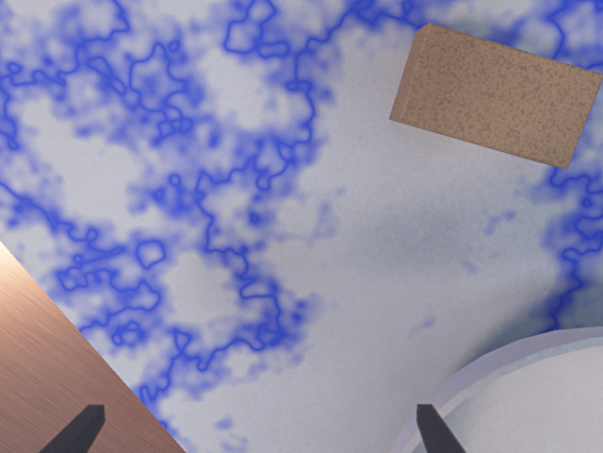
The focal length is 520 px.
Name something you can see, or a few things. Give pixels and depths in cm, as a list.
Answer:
- box (495,95): 17.4 cm

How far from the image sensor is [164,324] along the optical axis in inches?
8.65

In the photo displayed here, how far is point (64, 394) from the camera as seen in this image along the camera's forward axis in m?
0.228

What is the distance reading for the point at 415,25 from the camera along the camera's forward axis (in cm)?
19.2

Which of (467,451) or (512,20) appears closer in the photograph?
(512,20)

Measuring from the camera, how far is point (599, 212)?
207 millimetres

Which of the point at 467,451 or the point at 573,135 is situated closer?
the point at 573,135

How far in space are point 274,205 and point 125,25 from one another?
8.7 cm

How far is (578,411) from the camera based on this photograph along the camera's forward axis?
8.75 inches

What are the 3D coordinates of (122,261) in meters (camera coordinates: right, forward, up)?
(-0.073, 0.214, -0.014)

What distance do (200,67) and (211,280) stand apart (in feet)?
0.276

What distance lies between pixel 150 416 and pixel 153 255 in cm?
7.4

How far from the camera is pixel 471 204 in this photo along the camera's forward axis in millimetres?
207

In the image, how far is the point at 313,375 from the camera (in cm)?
22.4

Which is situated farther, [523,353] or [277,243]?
[277,243]

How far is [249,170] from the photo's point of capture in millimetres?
205

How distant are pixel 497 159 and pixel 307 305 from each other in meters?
0.095

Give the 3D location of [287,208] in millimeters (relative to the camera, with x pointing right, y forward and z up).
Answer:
(-5, 208, 7)
